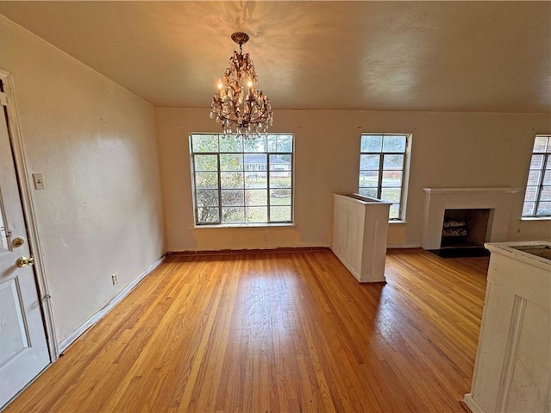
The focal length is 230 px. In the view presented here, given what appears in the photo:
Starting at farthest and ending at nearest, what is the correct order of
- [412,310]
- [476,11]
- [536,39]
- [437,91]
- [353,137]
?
[353,137] > [437,91] > [412,310] > [536,39] > [476,11]

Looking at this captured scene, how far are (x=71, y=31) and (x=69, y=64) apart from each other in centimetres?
49

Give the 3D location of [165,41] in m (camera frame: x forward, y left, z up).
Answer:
(1.73, 0.82, 1.23)

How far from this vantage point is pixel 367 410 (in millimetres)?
1421

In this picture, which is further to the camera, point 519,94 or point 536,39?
point 519,94

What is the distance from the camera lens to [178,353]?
1879mm

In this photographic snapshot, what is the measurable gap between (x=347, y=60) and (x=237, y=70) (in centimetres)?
106

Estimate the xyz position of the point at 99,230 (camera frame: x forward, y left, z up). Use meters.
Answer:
(2.35, 1.78, -0.24)

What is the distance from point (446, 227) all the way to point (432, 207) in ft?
2.50

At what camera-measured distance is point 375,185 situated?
4.25 meters

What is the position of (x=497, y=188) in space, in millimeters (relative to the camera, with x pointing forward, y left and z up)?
(4214, -4018, 332)

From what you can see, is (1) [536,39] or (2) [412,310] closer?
(1) [536,39]

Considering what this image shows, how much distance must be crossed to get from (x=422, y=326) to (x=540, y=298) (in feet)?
4.47

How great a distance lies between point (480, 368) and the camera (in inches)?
54.1

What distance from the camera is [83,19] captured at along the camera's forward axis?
1.48 meters

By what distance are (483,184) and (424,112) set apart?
1799mm

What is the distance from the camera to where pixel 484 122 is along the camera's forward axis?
4103 millimetres

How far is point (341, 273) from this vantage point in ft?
10.9

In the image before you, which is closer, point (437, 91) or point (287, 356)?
point (287, 356)

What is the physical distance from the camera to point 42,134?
174cm

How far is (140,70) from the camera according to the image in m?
2.26

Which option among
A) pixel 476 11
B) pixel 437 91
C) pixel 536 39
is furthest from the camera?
pixel 437 91

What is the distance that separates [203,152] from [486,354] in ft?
12.9
